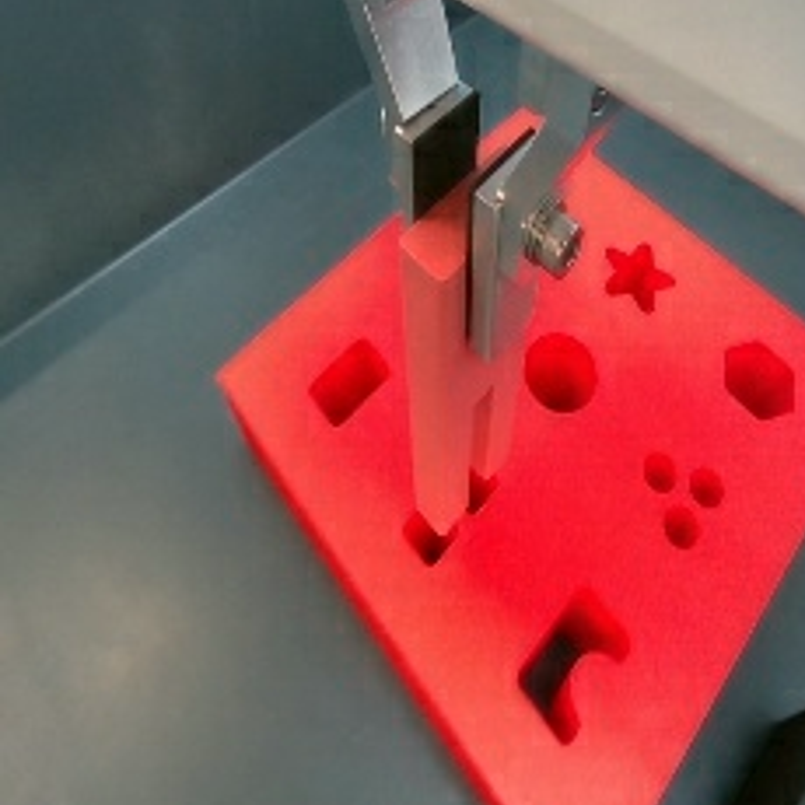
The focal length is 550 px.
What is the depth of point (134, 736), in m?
0.242
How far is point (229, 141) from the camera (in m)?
0.382
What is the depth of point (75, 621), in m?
0.263
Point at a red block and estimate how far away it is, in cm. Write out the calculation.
Pixel: (680, 432)
Edge pixels: (386, 645), (774, 302)
Size in pixels = √((774 - 386)² + (645 - 302)²) = 518 px
Actual size ≈ 23.0 cm
Depth = focal length · actual size / size in pixels = 550 · 23.0 / 518 = 24.4 cm
